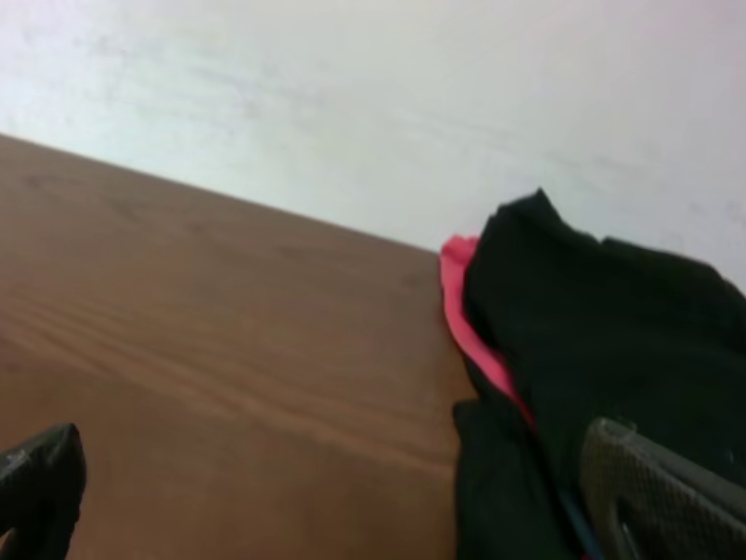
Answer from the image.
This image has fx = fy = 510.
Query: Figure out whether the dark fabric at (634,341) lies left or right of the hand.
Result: Right.
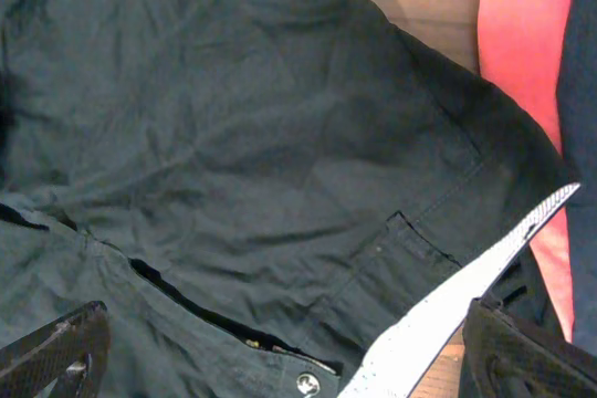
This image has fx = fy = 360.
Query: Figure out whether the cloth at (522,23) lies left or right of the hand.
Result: Right.
